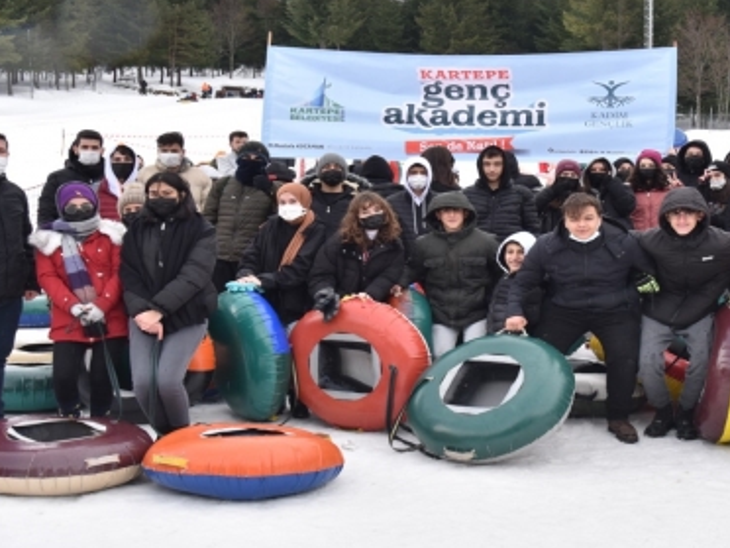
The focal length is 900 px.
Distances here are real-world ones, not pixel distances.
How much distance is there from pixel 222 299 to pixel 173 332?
27.5 inches

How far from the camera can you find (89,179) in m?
6.78

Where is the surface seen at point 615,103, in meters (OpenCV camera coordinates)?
(2.75, -1.88, 9.65)

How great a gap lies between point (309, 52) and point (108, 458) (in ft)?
21.5

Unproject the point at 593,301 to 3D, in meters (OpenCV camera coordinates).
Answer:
(1.39, 0.17, 5.37)

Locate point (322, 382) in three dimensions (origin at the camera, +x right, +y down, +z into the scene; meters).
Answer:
(-0.25, 0.66, 5.61)

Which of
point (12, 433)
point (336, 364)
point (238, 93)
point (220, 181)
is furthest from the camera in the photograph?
point (238, 93)

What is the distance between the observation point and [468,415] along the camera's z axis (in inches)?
191

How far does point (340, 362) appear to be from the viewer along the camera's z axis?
18.9 feet

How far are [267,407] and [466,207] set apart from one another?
70.2 inches

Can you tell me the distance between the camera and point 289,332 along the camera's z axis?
5765mm

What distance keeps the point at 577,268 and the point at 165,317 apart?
7.89ft

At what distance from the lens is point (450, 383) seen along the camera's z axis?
5104 mm

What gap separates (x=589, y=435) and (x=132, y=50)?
50681 mm

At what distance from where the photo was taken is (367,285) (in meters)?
5.82

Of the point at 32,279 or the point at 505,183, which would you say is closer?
the point at 32,279

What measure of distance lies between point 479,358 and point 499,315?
646mm

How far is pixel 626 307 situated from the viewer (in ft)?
17.6

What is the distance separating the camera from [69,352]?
203 inches

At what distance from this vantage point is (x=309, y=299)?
603 cm

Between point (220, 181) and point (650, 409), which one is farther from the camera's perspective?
point (220, 181)

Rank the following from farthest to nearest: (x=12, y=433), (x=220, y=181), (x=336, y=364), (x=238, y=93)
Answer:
(x=238, y=93)
(x=220, y=181)
(x=336, y=364)
(x=12, y=433)

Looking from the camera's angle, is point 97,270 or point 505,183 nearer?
point 97,270
